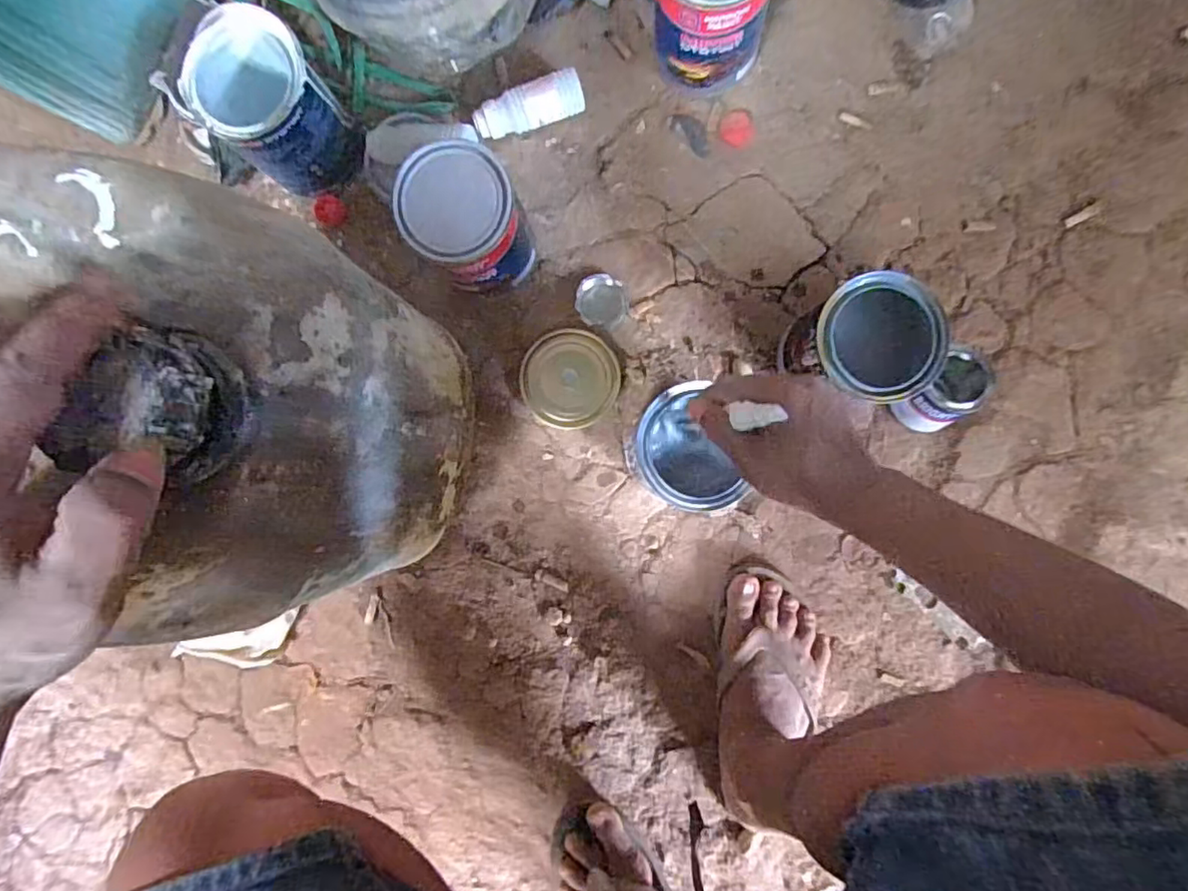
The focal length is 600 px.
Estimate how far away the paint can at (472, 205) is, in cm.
57.2
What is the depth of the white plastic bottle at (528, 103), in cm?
63.0
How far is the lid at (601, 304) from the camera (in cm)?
62.8
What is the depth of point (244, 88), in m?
0.539
